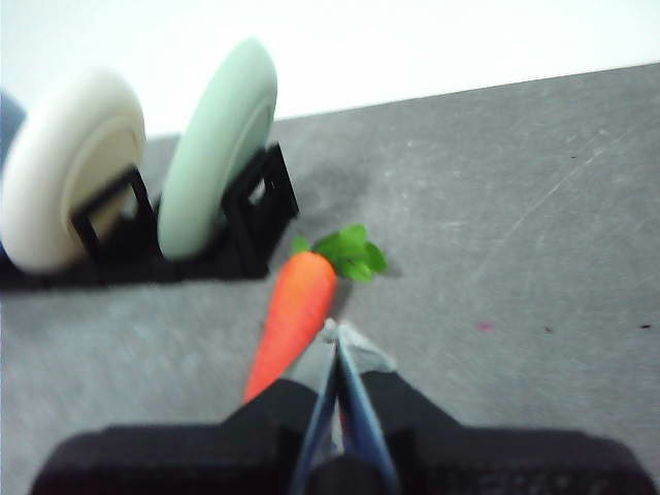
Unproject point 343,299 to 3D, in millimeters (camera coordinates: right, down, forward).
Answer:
(4, 41, 356)

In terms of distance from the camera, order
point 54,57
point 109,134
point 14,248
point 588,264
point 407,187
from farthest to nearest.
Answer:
point 54,57
point 407,187
point 109,134
point 14,248
point 588,264

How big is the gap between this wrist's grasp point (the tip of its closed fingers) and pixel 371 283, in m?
0.23

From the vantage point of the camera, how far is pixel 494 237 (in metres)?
0.38

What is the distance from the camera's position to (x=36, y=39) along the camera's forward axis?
31.83 inches

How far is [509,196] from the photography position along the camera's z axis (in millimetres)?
427

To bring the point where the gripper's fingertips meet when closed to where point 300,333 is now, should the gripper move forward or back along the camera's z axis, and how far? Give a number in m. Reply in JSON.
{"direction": "forward", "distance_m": 0.165}

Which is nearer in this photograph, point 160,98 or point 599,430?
point 599,430

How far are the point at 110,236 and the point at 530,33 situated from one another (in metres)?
0.61

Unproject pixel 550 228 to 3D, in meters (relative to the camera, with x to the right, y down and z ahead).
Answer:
(0.168, -0.014, 0.371)

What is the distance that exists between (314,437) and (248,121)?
30.7 centimetres

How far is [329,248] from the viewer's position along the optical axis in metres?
0.37

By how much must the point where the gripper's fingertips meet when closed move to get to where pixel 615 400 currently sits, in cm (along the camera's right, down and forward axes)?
(14.0, 5.3, 10.3)

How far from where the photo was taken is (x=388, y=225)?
1.423 ft

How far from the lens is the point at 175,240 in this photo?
0.36 m

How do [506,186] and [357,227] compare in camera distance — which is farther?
[506,186]

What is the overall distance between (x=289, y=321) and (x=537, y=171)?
29.7cm

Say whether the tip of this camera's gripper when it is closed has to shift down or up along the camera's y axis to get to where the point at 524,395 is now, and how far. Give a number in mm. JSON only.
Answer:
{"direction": "down", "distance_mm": 55}

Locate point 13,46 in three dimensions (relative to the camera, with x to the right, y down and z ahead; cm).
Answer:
(-57.6, -35.4, 82.3)

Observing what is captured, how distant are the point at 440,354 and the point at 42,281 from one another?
394 mm

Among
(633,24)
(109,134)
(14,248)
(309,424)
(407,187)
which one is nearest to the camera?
(309,424)

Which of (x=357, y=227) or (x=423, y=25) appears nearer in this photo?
(x=357, y=227)

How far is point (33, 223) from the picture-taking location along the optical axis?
38.2 centimetres

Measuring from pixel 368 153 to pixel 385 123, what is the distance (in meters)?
0.11

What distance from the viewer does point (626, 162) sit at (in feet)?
1.41

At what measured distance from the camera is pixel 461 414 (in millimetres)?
250

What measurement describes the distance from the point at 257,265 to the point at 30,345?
0.20 m
